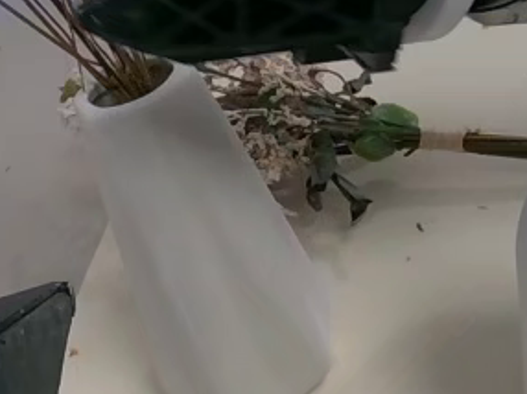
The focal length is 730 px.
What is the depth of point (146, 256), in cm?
25.8
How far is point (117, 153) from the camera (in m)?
0.235
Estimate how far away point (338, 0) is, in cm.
17.3
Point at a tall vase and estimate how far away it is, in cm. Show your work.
Pixel: (231, 295)
Edge pixels: (126, 270), (286, 221)
Span in the image = sqrt((286 - 126)^2 + (270 - 221)^2) = 167 px
Actual span: about 6.2 cm
Depth = focal length * actual span / span in the image = 730 * 6.2 / 167 = 27.1 cm
